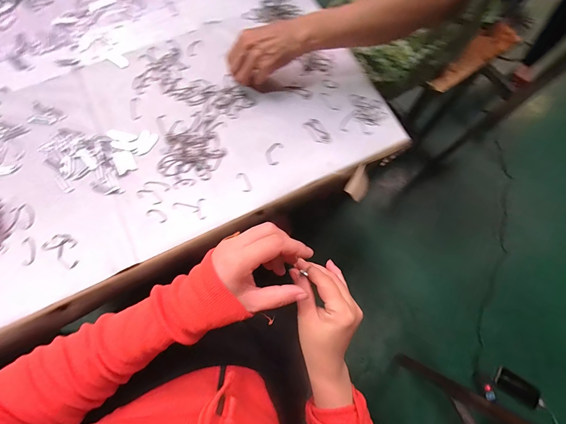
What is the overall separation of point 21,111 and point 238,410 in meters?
0.57

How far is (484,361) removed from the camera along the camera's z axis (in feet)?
3.44

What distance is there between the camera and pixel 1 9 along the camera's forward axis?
20.44 inches

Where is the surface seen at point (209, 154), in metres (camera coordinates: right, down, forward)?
(-0.120, -0.094, 0.448)

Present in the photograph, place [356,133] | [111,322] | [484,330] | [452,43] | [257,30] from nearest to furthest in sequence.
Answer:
1. [111,322]
2. [257,30]
3. [356,133]
4. [452,43]
5. [484,330]

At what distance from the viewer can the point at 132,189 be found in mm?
430

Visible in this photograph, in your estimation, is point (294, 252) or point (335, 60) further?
point (335, 60)

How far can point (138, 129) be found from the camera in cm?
46.1

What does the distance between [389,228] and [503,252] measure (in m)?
0.47

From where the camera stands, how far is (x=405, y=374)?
106.1cm

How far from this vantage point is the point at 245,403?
28.5 centimetres

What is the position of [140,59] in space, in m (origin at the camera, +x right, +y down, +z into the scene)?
(-0.259, -0.276, 0.499)

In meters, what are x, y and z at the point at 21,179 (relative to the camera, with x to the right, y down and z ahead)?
(-0.415, -0.052, 0.435)

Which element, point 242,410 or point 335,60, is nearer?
point 242,410

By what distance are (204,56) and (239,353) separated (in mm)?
504

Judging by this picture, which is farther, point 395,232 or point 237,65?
point 395,232

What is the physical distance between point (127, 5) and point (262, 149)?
401 millimetres

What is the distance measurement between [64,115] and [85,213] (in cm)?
18.2

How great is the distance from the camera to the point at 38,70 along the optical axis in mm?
488

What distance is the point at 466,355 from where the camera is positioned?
1.06 meters

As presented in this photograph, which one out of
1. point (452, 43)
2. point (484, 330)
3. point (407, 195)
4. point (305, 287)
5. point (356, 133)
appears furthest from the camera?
point (407, 195)

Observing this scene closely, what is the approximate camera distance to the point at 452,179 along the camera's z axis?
1.24 meters

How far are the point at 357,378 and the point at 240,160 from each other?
956 mm
